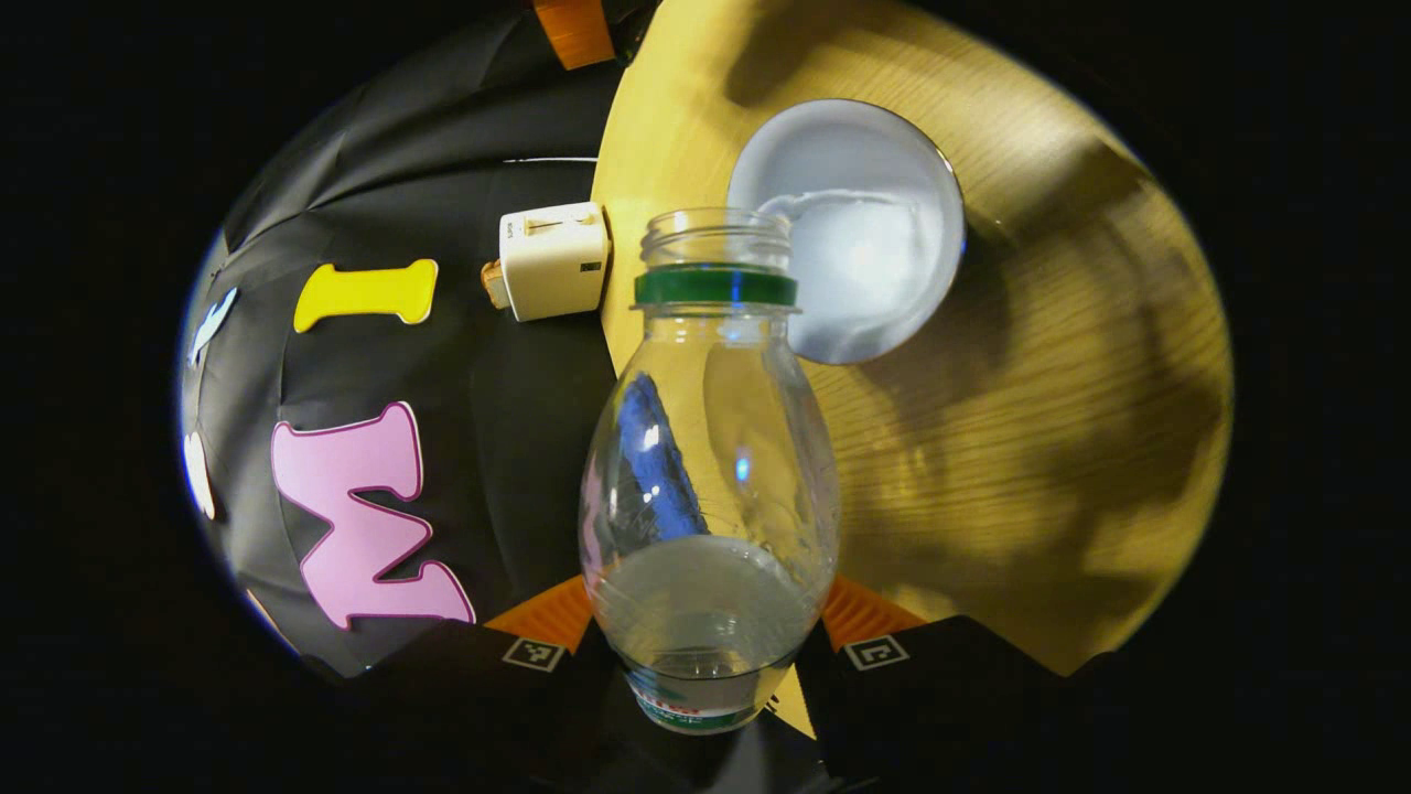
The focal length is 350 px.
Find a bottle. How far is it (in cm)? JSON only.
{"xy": [708, 508], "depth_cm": 6.5}
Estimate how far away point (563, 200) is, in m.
0.465
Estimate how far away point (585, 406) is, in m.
0.488
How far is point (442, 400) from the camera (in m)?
0.384
